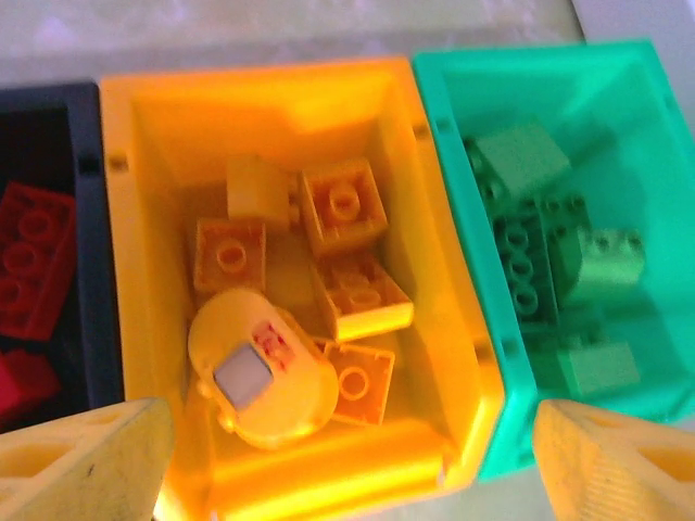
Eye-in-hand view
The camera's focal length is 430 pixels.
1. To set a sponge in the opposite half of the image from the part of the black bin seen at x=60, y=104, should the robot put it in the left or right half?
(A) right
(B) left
(A) right
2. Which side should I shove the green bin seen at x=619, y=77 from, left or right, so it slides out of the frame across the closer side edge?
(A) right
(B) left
(B) left
